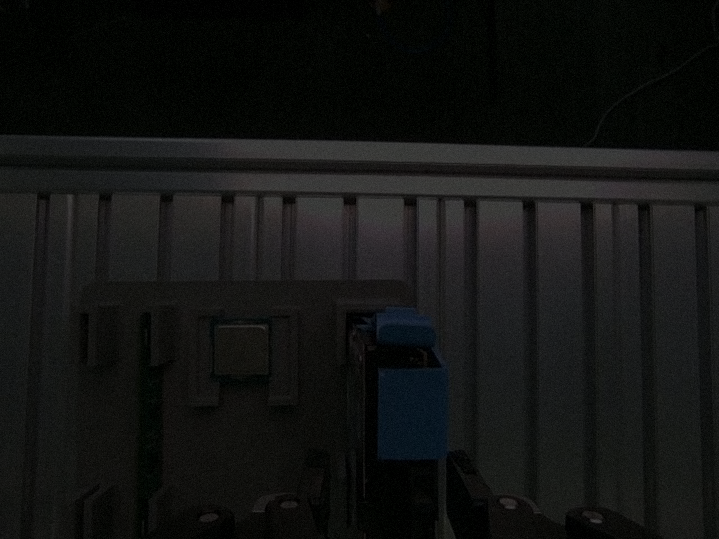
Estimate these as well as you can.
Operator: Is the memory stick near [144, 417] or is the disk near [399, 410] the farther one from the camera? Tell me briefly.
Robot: The memory stick is more distant.
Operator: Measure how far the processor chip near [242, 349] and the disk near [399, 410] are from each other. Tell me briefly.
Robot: Around 15.8 cm.
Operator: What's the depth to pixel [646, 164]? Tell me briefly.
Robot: The camera is 29.7 cm from pixel [646, 164].
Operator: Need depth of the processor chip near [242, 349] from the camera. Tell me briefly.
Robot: Somewhere near 26.2 cm.
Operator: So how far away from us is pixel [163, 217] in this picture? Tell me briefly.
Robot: Depth: 28.7 cm.
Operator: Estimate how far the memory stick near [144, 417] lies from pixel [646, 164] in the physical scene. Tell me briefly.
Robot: approx 35.5 cm
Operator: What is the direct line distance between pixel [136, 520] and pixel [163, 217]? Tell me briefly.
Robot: Close to 17.9 cm.
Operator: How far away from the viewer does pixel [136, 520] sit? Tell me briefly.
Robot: Roughly 24.4 cm.
